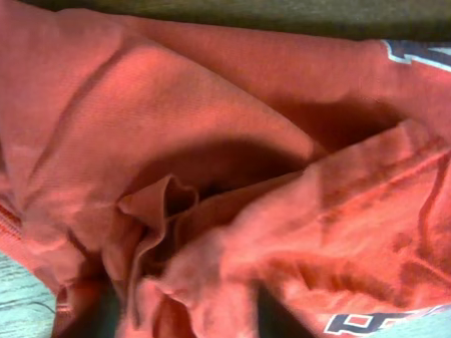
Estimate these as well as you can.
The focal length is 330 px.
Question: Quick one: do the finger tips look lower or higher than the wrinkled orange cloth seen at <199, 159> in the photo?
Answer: lower

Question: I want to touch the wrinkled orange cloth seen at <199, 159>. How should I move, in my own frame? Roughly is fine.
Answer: 0 cm right, 3 cm up and 3 cm forward

